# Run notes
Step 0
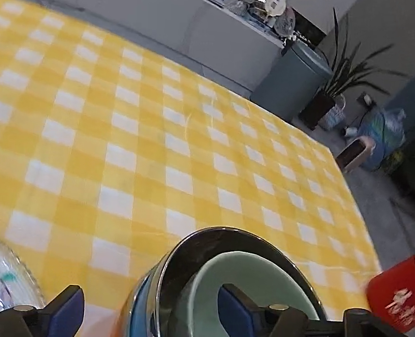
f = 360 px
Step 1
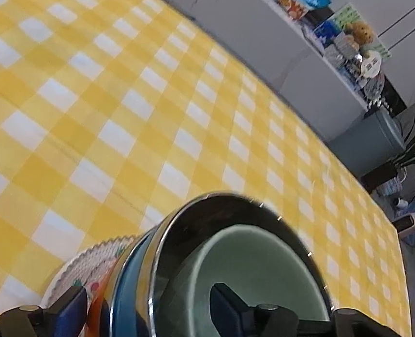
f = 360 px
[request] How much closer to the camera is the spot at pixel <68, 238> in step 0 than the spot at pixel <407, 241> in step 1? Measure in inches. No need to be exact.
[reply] 79 inches
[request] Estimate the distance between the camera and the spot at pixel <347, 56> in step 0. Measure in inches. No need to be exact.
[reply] 79 inches
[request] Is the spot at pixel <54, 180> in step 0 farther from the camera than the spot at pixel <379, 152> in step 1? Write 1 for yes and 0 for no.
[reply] 0
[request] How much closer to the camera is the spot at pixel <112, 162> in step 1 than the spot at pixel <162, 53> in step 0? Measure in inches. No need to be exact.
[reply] 53 inches
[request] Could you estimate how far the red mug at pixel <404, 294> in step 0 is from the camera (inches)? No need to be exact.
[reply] 15 inches
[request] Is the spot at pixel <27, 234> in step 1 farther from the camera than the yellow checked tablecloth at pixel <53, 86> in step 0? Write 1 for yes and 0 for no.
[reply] 0
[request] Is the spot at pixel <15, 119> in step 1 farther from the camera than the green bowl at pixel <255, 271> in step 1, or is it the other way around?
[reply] The spot at pixel <15, 119> in step 1
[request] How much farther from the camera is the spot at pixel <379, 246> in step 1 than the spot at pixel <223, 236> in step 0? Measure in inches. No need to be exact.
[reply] 16 inches
